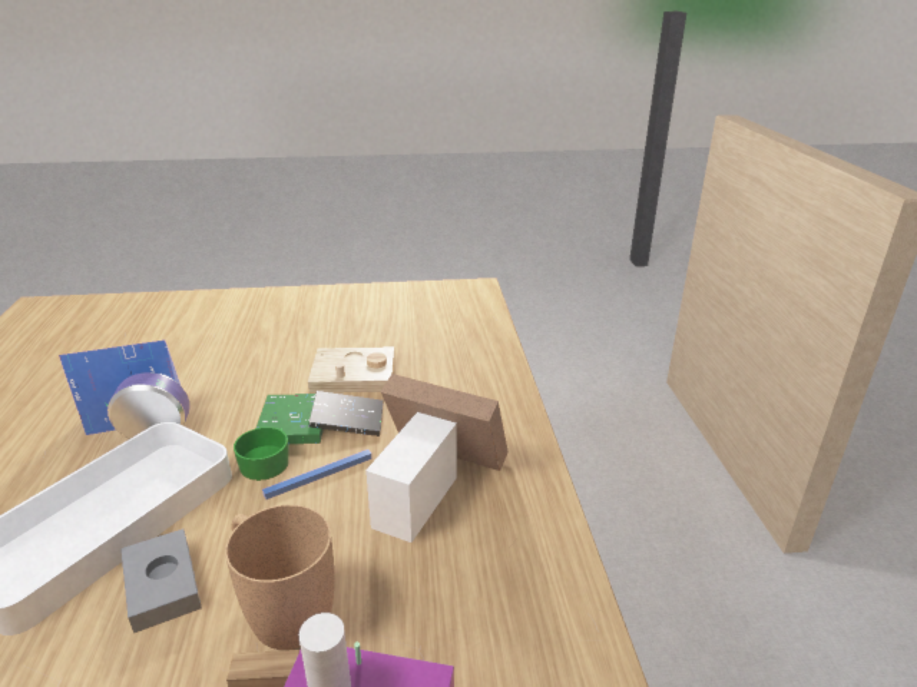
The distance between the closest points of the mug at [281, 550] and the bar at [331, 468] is 10.0 cm.
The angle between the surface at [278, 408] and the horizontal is 0°.
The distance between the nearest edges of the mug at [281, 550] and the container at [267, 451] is 12.5 cm.
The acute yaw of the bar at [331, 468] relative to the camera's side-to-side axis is 33°.
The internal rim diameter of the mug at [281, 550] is 8.1 cm.
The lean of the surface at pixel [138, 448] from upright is 0°.
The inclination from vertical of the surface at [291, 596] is 1°.
